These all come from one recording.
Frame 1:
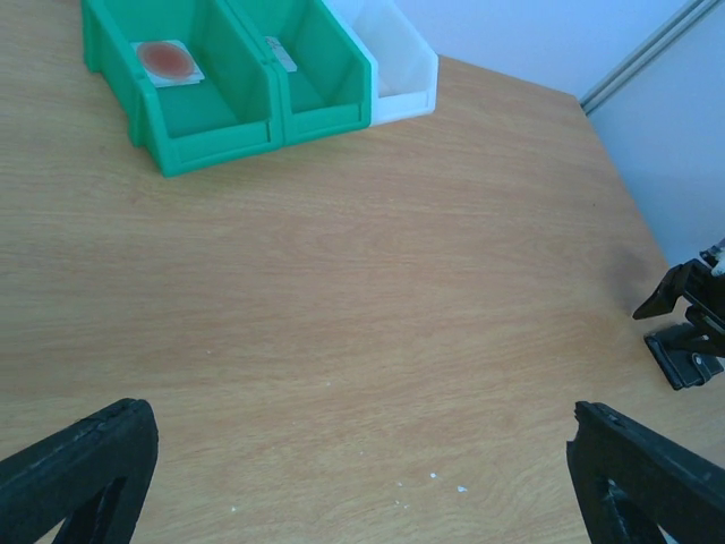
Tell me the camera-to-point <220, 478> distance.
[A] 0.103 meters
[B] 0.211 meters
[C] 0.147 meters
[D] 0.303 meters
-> D
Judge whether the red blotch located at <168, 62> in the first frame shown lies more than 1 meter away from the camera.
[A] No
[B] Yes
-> A
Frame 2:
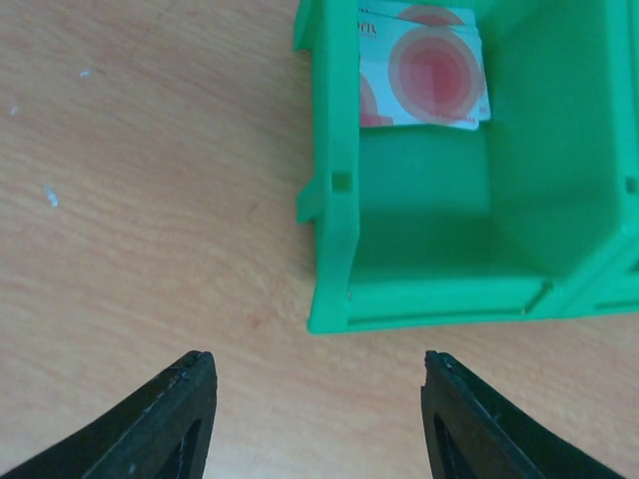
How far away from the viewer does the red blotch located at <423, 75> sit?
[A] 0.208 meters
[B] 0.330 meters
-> A
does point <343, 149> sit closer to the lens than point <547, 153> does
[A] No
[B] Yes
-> B
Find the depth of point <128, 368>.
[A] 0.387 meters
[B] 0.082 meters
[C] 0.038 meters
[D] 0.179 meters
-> D
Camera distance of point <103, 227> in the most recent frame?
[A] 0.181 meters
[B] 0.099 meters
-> A
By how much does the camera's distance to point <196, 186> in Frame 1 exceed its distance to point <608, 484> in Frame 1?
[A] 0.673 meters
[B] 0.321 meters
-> B
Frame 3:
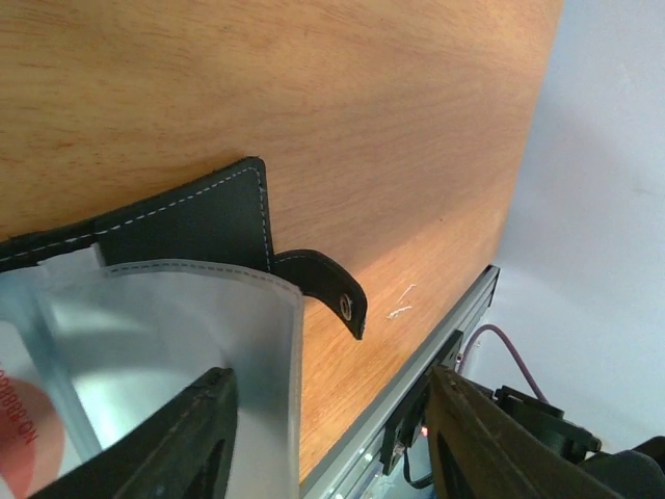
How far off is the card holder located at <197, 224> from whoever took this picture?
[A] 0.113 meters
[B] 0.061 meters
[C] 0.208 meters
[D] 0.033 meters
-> A
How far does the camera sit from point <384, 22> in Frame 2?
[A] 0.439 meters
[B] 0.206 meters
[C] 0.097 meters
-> B
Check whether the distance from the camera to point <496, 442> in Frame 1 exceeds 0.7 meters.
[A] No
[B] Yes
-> A
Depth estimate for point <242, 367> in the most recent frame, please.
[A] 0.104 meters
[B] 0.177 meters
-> A
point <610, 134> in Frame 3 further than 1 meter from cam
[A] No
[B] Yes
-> A
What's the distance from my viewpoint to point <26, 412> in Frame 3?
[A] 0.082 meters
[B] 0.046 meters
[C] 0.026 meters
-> A
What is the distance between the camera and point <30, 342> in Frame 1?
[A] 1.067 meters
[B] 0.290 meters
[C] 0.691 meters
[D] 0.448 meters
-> B
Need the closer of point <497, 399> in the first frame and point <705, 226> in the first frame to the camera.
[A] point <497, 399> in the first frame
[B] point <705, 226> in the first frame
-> A
